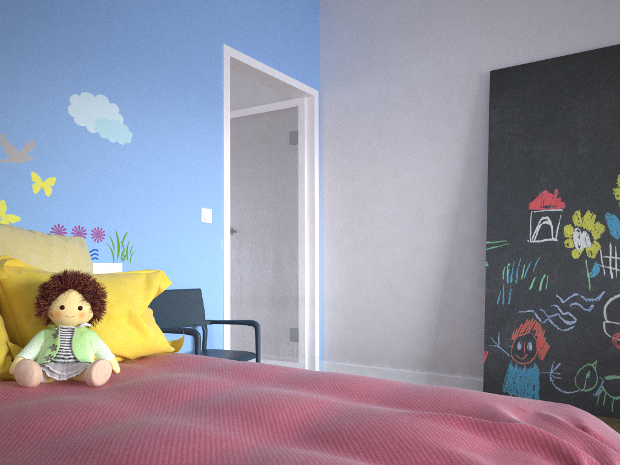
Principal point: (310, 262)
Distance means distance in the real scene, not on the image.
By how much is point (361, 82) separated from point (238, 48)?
1.00 m

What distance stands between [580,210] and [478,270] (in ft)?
2.30

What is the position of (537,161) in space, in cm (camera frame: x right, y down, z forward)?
(133, -59, 313)

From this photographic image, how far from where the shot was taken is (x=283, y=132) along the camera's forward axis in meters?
4.15

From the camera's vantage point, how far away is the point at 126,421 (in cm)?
111

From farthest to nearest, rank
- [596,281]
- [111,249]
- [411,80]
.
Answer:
[411,80] → [596,281] → [111,249]

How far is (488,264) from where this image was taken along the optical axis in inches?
127

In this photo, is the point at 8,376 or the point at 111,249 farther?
the point at 111,249

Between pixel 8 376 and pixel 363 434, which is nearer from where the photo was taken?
pixel 363 434

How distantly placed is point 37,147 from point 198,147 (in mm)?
950

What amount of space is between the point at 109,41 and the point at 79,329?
64.8 inches

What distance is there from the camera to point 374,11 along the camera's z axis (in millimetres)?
3845

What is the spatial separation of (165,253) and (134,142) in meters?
0.59

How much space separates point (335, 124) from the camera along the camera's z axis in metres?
4.02

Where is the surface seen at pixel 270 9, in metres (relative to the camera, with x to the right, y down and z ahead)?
(-0.27, -1.69, 3.60)

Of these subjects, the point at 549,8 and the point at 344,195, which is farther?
the point at 344,195

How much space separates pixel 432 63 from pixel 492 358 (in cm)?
197

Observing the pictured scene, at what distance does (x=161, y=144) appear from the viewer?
2.82m

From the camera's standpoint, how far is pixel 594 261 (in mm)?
2908

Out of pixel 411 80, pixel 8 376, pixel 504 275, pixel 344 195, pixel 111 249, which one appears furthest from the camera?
pixel 344 195

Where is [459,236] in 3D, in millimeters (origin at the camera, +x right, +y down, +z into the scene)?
(972, -166, 3478)

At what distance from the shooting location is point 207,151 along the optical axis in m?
3.11

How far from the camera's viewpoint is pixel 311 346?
4009mm
